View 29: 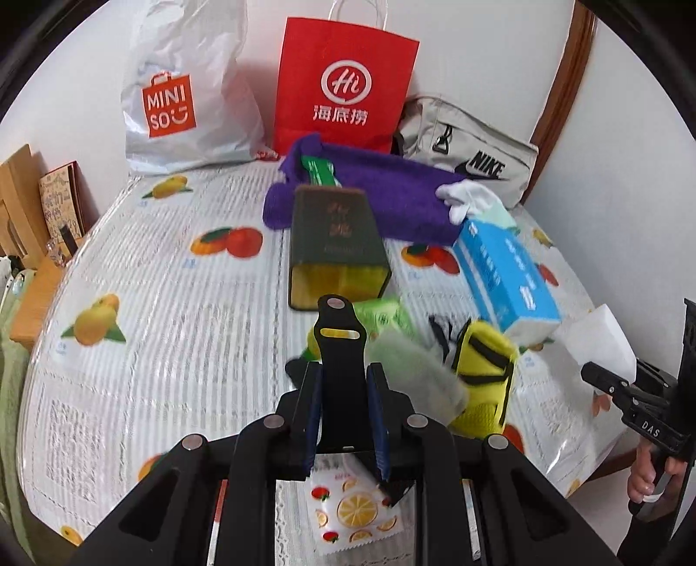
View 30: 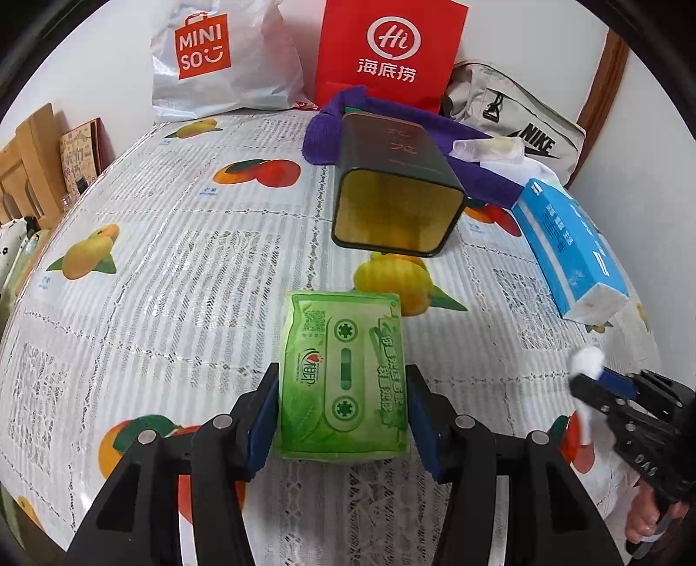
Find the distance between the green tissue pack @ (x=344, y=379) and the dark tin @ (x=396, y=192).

108 mm

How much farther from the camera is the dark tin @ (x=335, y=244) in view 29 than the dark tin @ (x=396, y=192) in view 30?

62 mm

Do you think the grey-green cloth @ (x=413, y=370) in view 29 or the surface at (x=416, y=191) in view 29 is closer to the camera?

the grey-green cloth @ (x=413, y=370) in view 29

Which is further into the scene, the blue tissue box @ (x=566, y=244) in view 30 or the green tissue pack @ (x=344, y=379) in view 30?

the blue tissue box

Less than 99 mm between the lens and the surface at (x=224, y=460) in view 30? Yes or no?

yes

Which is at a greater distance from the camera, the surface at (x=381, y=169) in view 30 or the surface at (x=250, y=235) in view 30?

the surface at (x=250, y=235) in view 30

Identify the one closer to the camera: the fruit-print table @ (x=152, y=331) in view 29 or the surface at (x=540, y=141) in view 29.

the fruit-print table @ (x=152, y=331) in view 29

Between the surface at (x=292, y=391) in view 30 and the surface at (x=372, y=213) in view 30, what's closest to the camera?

the surface at (x=292, y=391) in view 30

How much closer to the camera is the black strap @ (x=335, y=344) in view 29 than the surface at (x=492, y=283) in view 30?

59 mm

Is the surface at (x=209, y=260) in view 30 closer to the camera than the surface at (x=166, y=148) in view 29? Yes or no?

yes

